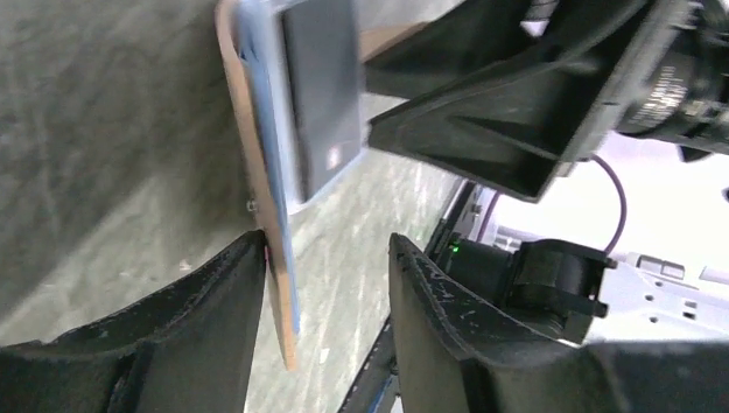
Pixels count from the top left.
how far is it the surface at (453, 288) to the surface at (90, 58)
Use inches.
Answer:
4.3 inches
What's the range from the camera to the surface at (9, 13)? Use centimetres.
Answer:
10.8 centimetres
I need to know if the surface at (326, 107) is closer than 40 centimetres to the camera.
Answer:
yes
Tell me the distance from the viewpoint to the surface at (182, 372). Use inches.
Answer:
2.7 inches
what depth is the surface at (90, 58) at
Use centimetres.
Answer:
12.8 centimetres
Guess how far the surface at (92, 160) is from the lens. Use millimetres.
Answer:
137 millimetres
